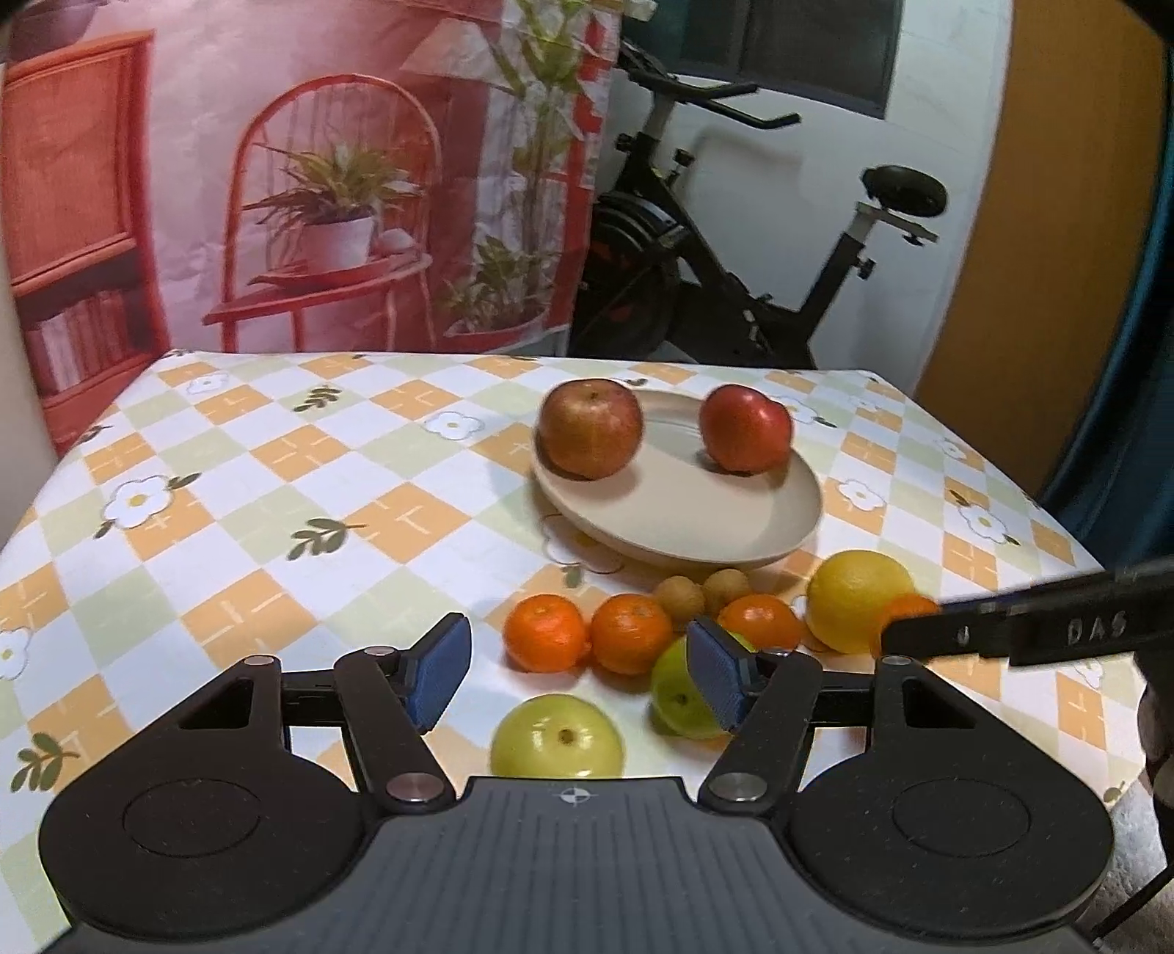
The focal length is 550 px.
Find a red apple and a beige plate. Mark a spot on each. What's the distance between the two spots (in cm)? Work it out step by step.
Red apple: pixel (748, 428), depth ≈ 35.6 cm
Beige plate: pixel (670, 511), depth ≈ 33.9 cm
Difference across the image ≈ 7.9 cm
Depth difference = 35.6 - 33.9 = 1.7 cm
Distance = sqrt(difference across the image^2 + depth difference^2) = sqrt(7.9^2 + 1.7^2) = 8.1 cm
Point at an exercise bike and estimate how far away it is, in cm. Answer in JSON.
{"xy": [633, 303], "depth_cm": 139.7}
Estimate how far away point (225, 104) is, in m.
0.474
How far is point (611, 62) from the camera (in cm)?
100.9
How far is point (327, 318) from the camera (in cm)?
81.8
